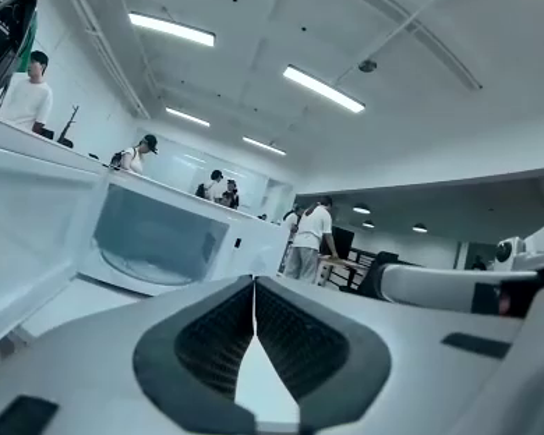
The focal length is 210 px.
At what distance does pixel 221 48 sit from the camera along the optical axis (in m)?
2.929

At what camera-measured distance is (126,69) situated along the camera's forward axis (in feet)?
10.123

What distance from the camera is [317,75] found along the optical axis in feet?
10.153

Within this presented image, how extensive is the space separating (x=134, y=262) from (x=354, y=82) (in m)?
3.787

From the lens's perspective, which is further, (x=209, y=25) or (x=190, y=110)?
(x=190, y=110)

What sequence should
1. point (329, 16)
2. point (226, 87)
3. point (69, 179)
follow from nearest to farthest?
point (69, 179) < point (329, 16) < point (226, 87)

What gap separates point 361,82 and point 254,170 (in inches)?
134.23

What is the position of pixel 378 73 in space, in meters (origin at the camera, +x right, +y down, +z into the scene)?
(1.679, -2.094, 2.521)

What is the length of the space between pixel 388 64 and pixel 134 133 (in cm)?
632.5

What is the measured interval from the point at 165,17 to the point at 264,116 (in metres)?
3.289

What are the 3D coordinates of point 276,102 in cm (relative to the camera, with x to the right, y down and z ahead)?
(14.1, -257.4, 424.7)

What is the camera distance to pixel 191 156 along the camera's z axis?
5.183 meters

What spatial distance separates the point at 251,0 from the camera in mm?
1881

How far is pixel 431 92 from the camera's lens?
2.447 m

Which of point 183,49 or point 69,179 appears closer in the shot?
point 69,179

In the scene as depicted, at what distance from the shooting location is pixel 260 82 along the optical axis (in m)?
3.733

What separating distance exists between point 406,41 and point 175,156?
5.516 metres

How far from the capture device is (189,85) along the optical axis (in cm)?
441.4

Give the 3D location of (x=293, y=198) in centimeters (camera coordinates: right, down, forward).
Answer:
(56.7, -48.0, 546.7)

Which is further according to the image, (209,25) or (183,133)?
(183,133)

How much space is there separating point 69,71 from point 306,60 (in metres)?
4.048

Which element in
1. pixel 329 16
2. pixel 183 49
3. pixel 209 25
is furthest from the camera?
pixel 183 49

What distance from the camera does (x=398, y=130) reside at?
10.037 feet
